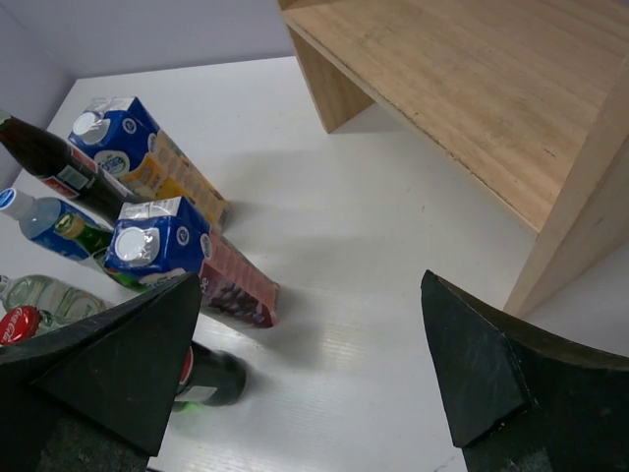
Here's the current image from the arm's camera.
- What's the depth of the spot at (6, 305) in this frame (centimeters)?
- 45.4 centimeters.
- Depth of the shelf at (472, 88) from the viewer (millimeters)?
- 317 millimeters.
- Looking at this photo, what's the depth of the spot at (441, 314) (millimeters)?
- 123 millimeters.
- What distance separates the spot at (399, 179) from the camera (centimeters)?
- 55.1 centimeters.
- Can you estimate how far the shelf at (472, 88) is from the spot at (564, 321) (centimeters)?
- 27.5 centimeters.
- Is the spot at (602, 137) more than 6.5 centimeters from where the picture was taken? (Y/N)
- Y.
